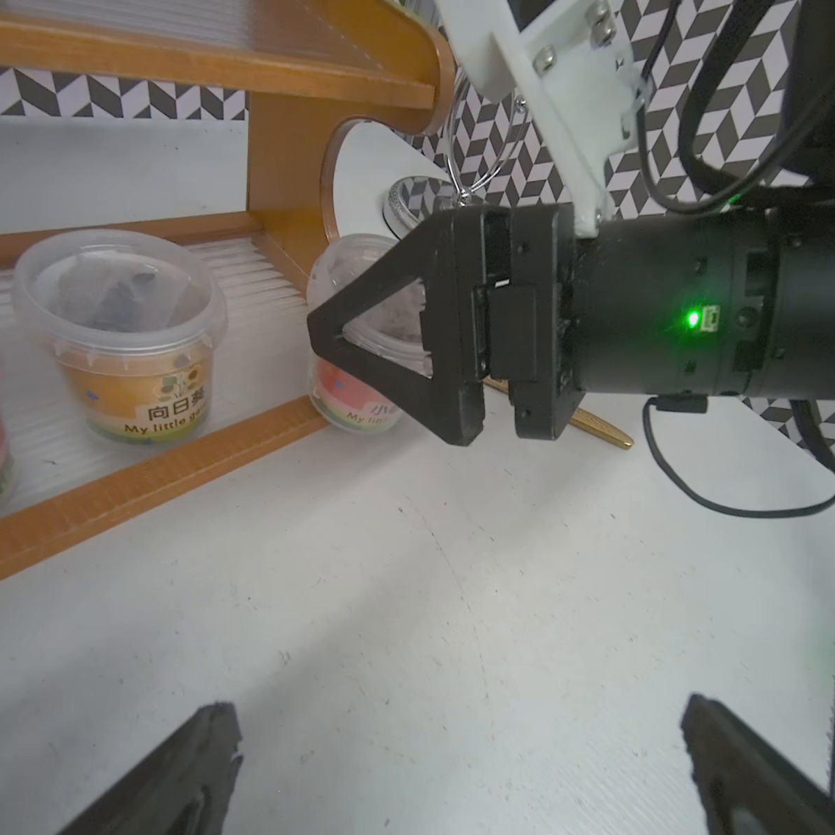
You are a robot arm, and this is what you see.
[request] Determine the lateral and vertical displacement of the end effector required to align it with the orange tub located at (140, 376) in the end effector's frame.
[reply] 11.8cm left, 2.9cm up
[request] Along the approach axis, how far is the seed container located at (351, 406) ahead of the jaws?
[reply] 17.3cm
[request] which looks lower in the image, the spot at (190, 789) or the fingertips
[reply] The spot at (190, 789)
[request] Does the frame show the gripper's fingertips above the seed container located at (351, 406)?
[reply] No
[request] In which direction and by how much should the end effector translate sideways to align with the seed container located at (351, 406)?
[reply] 4.6cm left
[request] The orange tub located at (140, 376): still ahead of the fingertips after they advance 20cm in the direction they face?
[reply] No
